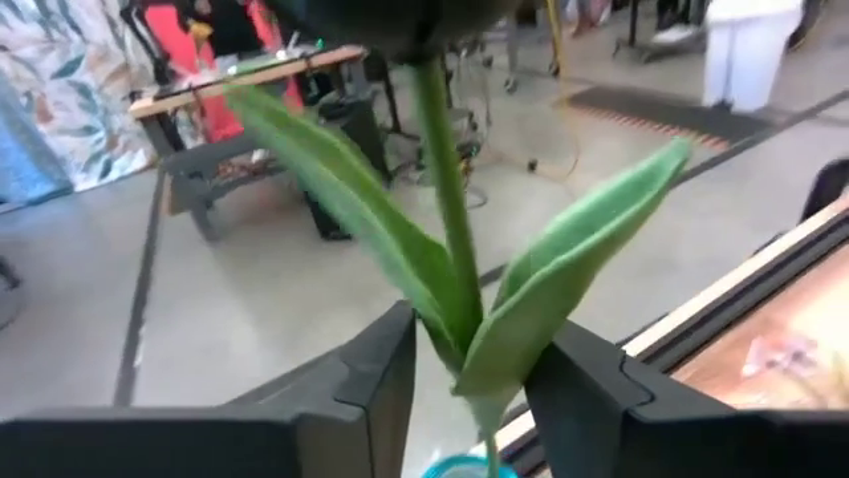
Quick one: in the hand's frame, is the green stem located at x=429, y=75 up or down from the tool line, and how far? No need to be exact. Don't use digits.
two inches up

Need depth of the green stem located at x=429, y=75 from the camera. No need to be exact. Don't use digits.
three inches

